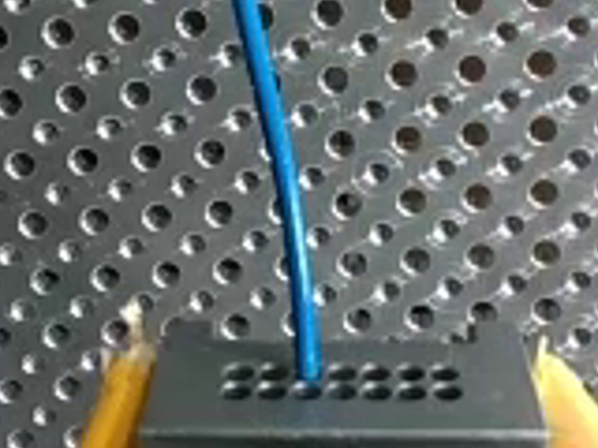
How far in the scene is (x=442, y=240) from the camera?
349 mm

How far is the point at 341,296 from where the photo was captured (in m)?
0.358

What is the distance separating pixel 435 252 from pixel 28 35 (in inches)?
5.47

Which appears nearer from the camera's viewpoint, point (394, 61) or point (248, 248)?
point (394, 61)

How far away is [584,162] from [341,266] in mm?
81

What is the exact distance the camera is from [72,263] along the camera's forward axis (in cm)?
36.2

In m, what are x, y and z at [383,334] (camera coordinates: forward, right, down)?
(0.363, 0.027, 0.036)

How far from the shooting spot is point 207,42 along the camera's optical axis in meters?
0.330

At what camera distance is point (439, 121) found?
333 millimetres

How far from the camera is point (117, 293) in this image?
36.5 centimetres

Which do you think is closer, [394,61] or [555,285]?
[394,61]

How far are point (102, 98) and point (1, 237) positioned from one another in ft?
0.193

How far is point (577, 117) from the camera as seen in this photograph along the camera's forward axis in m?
0.329

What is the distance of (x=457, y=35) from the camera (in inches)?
12.71

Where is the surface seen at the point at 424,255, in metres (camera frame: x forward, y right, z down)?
(0.354, 0.040, 0.010)

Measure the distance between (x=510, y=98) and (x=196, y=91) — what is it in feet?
0.308

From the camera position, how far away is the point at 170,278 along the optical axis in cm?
36.6

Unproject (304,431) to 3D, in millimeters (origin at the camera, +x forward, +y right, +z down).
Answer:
(110, 1, 20)

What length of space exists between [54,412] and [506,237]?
16.5 cm

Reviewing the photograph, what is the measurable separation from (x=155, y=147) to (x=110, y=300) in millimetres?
55
